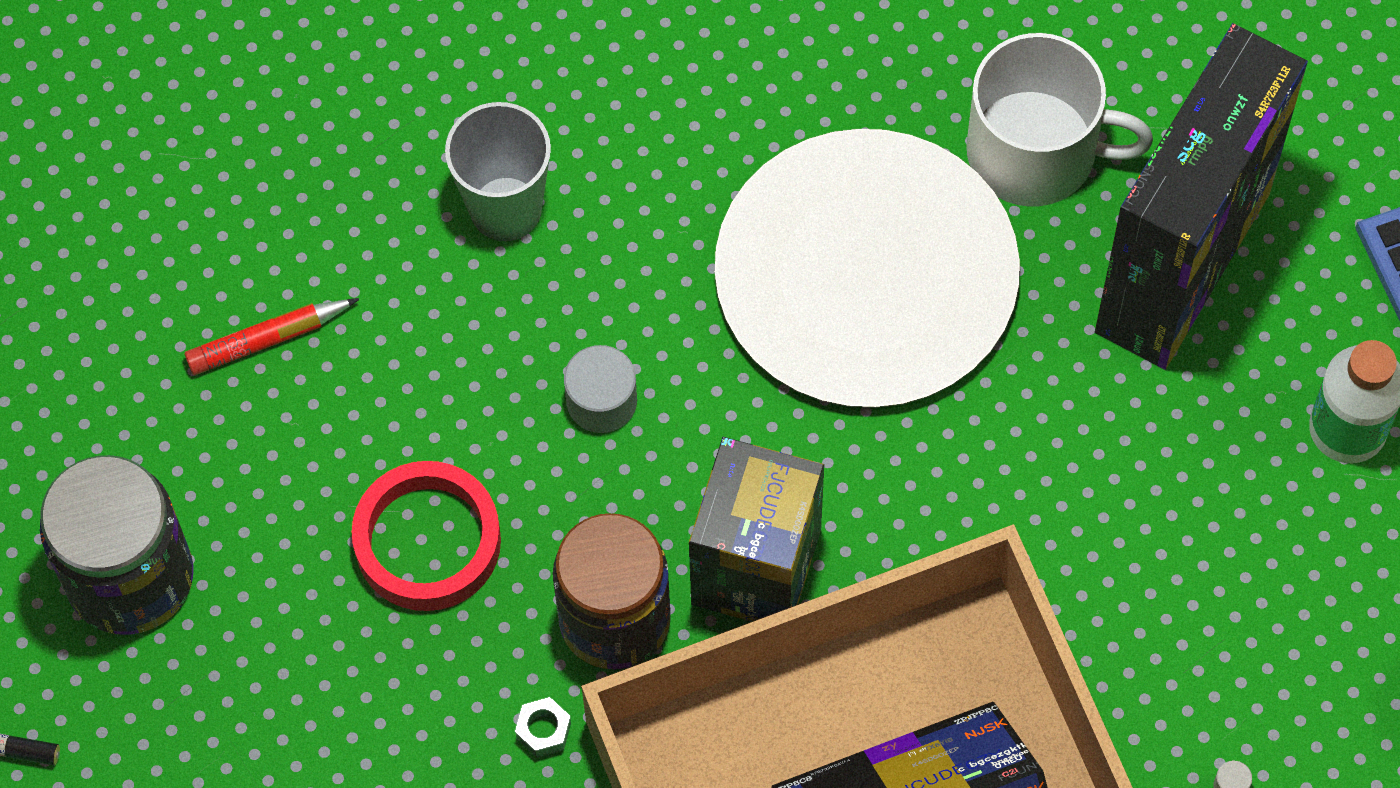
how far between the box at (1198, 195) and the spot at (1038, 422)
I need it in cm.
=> 23 cm
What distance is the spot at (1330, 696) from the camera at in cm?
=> 256 cm
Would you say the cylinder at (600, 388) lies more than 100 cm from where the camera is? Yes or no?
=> yes
